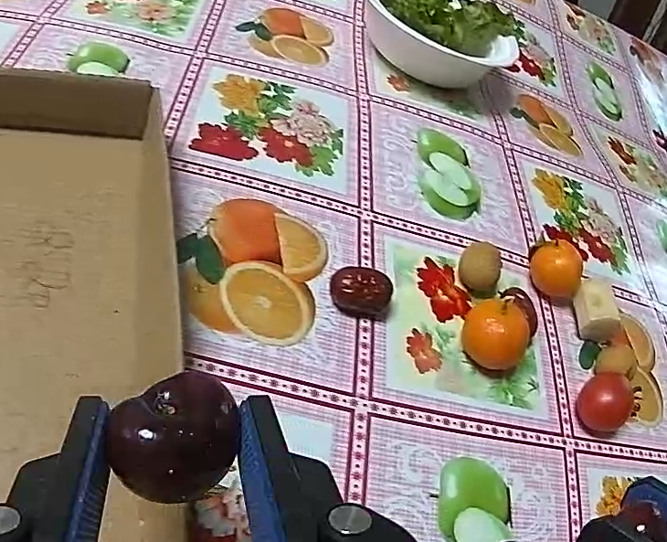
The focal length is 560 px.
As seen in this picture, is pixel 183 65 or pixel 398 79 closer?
pixel 183 65

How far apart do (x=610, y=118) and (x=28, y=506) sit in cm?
63.8

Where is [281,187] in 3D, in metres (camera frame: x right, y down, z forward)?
(-0.029, -0.047, 0.319)

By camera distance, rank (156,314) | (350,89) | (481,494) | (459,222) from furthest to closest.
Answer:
(350,89)
(459,222)
(481,494)
(156,314)

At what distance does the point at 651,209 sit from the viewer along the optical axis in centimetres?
45.8

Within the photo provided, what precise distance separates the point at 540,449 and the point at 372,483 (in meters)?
0.099

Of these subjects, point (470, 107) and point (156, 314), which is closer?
point (156, 314)

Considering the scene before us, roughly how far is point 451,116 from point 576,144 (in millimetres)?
146

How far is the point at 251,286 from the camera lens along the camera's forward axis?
26.8cm

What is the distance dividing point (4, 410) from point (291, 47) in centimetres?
34.5

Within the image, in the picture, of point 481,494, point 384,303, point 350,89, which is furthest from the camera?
point 350,89

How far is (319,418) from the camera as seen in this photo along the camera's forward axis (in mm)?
236

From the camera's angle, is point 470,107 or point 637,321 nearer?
point 637,321

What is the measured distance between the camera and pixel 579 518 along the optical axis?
24.6 centimetres

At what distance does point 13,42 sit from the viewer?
0.326m

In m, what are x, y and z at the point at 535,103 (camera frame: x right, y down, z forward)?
(0.205, -0.156, 0.509)

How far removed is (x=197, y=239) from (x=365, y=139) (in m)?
0.151

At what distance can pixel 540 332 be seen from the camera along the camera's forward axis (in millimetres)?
318

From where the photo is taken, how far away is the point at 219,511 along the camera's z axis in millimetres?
195

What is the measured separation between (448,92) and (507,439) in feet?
0.965

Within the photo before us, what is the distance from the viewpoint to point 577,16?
620 mm

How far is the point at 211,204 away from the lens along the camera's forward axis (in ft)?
0.960

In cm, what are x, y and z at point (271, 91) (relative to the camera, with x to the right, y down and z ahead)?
(-3.9, -12.3, 37.3)
